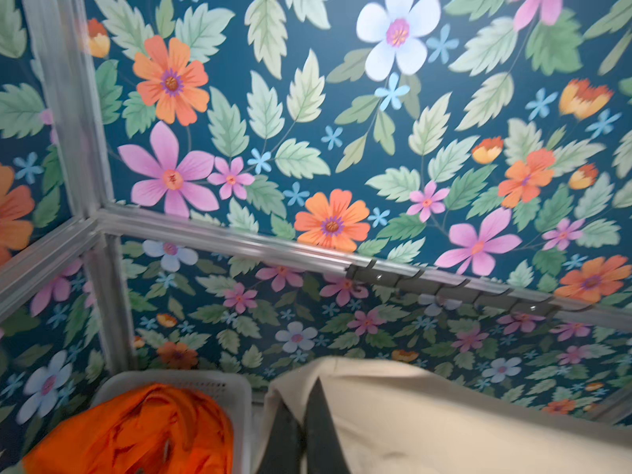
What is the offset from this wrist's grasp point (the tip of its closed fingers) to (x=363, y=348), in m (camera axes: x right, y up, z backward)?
(0.108, -0.180, -0.497)

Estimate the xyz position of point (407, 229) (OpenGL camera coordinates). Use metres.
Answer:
(0.146, 0.011, -0.435)

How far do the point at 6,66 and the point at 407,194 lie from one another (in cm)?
47.4

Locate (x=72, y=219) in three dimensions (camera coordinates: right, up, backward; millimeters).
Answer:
(-341, 23, -355)

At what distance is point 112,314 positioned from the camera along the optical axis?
470 mm

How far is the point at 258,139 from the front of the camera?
351 mm

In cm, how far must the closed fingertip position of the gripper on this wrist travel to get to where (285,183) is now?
31.9

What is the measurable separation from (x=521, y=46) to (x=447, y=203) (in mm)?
187

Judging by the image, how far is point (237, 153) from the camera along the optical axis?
14.17 inches

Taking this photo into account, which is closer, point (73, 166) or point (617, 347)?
point (73, 166)

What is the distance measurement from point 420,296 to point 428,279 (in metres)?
0.090

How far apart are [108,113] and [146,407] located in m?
0.384

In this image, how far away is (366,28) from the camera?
0.295m

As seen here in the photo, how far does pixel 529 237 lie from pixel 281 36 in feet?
1.549

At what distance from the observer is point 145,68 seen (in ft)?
1.004

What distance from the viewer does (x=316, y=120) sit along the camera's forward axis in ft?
1.122

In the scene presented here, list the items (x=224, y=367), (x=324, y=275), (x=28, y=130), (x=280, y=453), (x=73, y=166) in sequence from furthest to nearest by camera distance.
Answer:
1. (x=224, y=367)
2. (x=324, y=275)
3. (x=73, y=166)
4. (x=28, y=130)
5. (x=280, y=453)

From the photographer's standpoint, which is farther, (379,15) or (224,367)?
(224,367)

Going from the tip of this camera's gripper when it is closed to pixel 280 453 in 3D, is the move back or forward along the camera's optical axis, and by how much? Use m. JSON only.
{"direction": "back", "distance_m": 0.033}

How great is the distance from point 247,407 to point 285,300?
203mm

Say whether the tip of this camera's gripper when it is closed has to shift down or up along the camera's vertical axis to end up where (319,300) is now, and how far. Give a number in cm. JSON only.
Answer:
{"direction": "down", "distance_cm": 6.2}

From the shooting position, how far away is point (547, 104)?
0.344 m

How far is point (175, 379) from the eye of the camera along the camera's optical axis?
500 millimetres

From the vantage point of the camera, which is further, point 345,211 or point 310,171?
point 345,211

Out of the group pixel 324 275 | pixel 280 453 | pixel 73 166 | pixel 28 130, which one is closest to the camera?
pixel 280 453

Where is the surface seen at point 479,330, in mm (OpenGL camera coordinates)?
(349, -188, -578)

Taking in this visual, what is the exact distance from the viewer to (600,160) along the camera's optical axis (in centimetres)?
38.7
